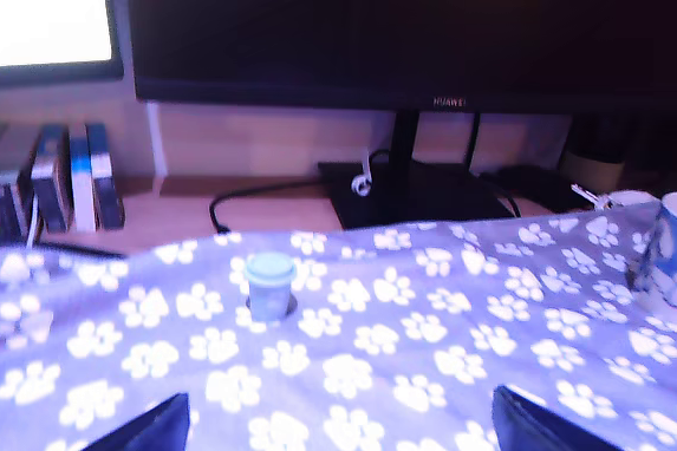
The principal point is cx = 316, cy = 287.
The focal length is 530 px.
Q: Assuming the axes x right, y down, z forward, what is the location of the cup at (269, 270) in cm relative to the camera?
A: (-3.1, -1.1, 35.0)
